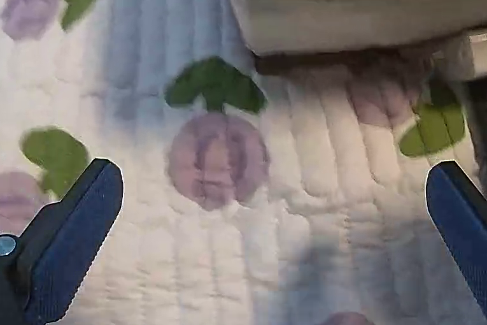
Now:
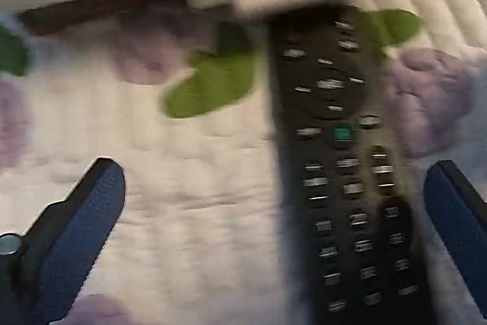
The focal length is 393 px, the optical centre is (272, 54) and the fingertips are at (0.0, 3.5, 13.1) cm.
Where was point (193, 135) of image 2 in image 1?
[422, 172]
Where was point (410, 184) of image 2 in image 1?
out of view
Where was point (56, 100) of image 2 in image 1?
[294, 138]
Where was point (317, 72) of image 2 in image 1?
out of view
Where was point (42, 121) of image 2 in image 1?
[281, 157]
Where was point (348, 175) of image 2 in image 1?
out of view
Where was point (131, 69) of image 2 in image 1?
[369, 114]
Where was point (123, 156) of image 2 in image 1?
[368, 190]
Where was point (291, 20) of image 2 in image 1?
out of view
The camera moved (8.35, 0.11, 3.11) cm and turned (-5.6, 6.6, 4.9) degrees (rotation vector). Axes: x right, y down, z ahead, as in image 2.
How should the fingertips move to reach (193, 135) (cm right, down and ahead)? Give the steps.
Same point in image 1: (422, 172)
Lens distortion: too large to triangulate
Depth by eye ≈ 14.4 cm
Right of the camera ≈ -3.0 cm
Down from the camera ≈ 3.1 cm
From the fingertips = (right, down, depth) − fingertips = (-3.0, 3.1, 14.4) − (0.0, 3.5, 13.1) = (-3.0, -0.4, 1.3) cm
Between the fingers? maybe
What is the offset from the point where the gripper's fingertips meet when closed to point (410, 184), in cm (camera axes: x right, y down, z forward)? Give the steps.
Same point in image 1: out of view, so can't triangulate
Depth by eye ≈ 12.6 cm
Right of the camera ≈ 4.8 cm
Down from the camera ≈ 4.5 cm
From the fingertips = (right, down, depth) − fingertips = (4.8, 4.5, 12.6) − (0.0, 3.5, 13.1) = (4.8, 1.0, -0.5) cm
Between the fingers? maybe
